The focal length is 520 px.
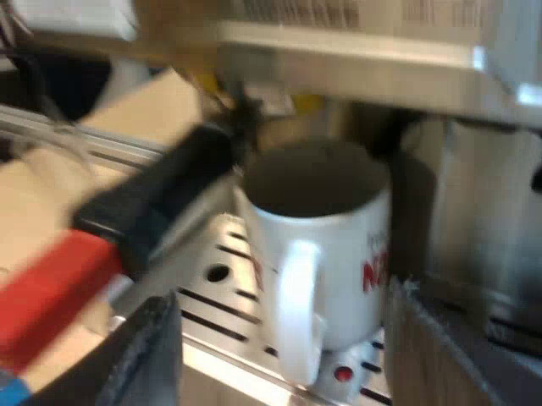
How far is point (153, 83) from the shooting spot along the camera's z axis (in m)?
0.742

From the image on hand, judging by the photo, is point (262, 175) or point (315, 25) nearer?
point (315, 25)

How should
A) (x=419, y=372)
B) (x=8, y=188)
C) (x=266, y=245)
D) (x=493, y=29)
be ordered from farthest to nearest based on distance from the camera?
(x=8, y=188)
(x=266, y=245)
(x=493, y=29)
(x=419, y=372)

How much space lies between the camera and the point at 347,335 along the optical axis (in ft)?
1.046

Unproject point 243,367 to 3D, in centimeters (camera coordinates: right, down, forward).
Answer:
(-2.2, 10.0, 33.3)

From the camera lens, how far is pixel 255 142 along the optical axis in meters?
0.308

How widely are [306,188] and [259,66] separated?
15.0 cm

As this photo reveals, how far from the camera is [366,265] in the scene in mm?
286

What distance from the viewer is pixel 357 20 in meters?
0.145

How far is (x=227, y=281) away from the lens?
15.47 inches

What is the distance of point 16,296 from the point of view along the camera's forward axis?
6.27 inches

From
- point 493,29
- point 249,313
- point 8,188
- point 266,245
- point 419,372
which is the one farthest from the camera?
point 8,188

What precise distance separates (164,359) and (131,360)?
0.055ft

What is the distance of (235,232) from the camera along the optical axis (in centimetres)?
43.8

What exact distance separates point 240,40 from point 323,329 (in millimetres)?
187

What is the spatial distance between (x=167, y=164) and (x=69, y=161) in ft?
1.306

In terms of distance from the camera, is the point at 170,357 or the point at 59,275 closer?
the point at 170,357

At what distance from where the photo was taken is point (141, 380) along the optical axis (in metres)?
0.095

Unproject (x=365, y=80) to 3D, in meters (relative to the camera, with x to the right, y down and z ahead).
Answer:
(0.026, -0.039, 0.153)

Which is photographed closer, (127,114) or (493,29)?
(493,29)

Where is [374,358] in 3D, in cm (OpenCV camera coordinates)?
(6.0, 9.1, 32.3)

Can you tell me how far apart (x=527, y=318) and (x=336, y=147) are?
0.167 m

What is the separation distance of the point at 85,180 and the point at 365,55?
1.512 feet
